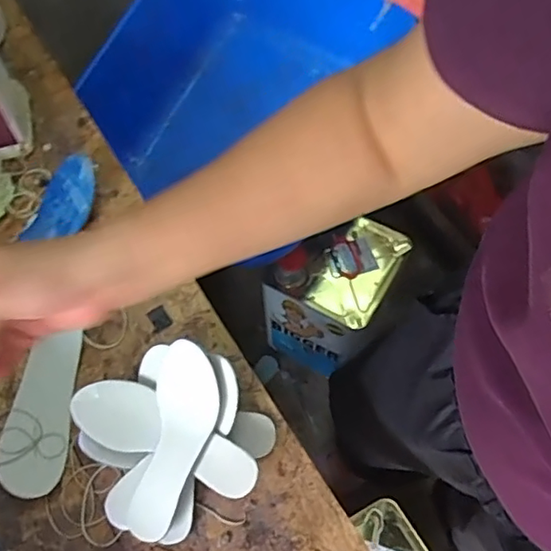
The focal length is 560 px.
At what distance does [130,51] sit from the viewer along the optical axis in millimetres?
1144

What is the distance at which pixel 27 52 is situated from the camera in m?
0.940

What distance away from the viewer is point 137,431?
594 mm

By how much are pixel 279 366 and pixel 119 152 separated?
61.2 cm

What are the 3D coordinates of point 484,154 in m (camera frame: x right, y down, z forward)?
(0.130, -0.072, 0.377)

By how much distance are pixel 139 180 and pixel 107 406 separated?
28.79 inches

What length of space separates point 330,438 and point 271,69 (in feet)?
2.835

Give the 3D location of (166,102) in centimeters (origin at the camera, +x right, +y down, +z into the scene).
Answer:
(-23.8, -34.9, 123.1)

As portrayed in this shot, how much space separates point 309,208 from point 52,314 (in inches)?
7.42

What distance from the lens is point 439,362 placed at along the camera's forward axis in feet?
1.662

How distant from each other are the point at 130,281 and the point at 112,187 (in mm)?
465

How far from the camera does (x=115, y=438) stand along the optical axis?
586 mm

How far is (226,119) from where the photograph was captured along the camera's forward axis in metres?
1.320

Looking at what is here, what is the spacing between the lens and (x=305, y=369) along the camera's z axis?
4.520ft

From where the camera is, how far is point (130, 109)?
1.184m

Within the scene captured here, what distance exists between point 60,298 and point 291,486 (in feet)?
1.196

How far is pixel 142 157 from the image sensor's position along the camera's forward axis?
1226 millimetres

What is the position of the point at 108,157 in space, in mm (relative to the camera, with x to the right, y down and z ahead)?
(-242, -160, 817)
